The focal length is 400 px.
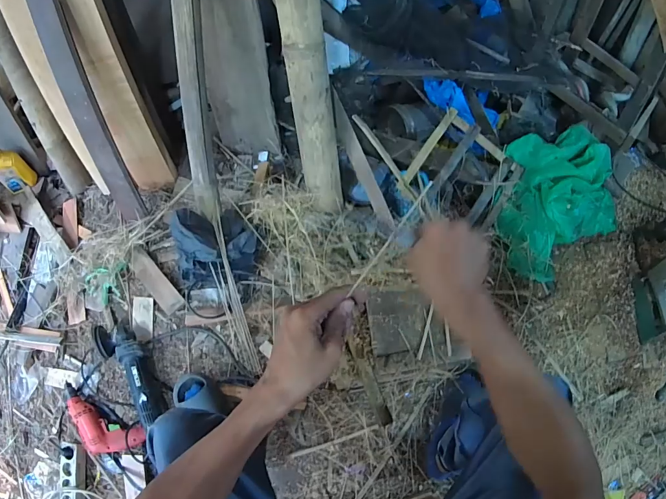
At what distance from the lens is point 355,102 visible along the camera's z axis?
3.652ft

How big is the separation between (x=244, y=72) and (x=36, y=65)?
20.66 inches

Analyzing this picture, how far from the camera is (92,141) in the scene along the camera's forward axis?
0.764 metres

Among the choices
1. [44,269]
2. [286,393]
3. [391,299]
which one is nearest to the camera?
[286,393]

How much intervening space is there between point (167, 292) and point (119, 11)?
0.691 m

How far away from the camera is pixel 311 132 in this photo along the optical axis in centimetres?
79.2

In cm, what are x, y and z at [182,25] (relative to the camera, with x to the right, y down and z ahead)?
(-28.6, -42.3, 63.4)

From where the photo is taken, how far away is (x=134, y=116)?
2.762ft

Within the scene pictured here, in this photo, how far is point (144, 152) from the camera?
0.953 m

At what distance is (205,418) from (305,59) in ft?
2.031

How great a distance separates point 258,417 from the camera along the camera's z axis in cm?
33.1

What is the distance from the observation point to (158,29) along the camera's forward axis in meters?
0.970

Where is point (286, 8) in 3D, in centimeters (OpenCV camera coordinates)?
(-8.1, -42.7, 61.1)

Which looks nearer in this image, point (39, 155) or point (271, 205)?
point (271, 205)

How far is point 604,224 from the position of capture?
2.631 feet

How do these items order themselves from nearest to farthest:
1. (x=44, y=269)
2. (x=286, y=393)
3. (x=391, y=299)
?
1. (x=286, y=393)
2. (x=391, y=299)
3. (x=44, y=269)

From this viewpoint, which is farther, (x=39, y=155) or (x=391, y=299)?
(x=39, y=155)

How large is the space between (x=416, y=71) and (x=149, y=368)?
96.6 cm

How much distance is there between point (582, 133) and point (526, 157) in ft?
0.551

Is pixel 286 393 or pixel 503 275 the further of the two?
pixel 503 275

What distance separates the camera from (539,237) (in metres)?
0.811

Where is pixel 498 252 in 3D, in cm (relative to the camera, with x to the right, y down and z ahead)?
(37.8, 1.1, 86.2)

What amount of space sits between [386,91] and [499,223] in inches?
20.39
